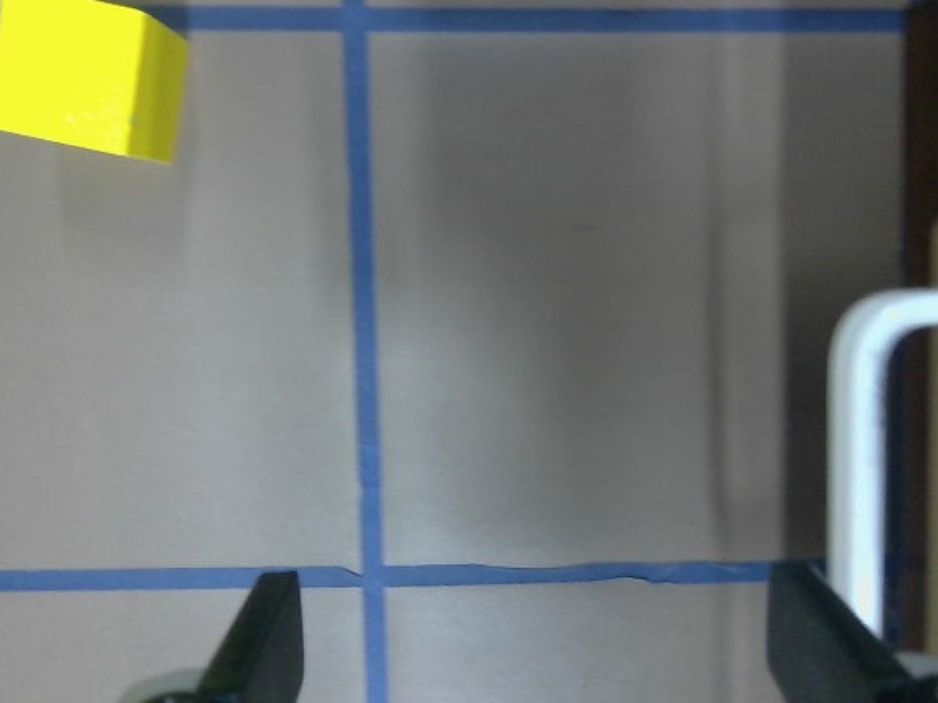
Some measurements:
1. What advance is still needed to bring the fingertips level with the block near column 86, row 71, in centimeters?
12.3 centimeters
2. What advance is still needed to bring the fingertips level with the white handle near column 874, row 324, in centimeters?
2.8 centimeters
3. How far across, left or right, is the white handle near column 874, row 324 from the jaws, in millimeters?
83 millimeters right
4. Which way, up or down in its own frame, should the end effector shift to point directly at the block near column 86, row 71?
up
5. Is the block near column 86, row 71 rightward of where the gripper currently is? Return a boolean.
false
